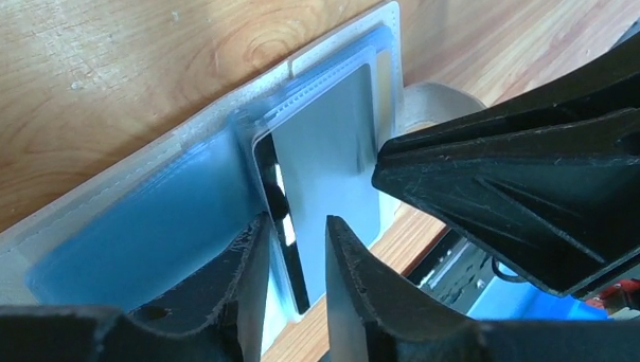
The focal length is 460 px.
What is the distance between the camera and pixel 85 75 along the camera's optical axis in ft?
0.317

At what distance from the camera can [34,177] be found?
9.6 cm

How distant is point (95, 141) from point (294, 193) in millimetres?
70

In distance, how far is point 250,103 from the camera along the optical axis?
0.433 ft

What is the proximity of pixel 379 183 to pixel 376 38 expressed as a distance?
0.172 ft

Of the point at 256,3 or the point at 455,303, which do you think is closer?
the point at 256,3

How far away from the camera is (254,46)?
129 mm

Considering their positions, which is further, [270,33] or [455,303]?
[455,303]

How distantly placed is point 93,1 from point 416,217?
20.7 centimetres

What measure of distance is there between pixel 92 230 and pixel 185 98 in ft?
0.131

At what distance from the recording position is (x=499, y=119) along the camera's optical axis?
0.518 ft

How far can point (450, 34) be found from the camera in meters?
0.212

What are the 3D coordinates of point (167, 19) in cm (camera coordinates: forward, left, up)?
(10.6, 3.6, 3.8)

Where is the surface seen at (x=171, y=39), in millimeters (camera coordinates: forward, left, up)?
(109, 36, 34)

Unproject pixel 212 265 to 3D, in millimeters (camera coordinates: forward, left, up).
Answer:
(100, 24, -18)

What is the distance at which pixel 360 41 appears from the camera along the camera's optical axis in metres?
0.158

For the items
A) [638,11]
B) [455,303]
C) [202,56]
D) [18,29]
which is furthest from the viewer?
[638,11]

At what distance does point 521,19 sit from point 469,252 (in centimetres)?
18.3

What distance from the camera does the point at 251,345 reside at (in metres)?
0.104

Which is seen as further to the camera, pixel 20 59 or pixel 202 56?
pixel 202 56

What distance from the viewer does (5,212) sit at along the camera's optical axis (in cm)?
9.5

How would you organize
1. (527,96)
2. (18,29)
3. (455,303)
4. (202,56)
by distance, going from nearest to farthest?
(18,29)
(202,56)
(527,96)
(455,303)
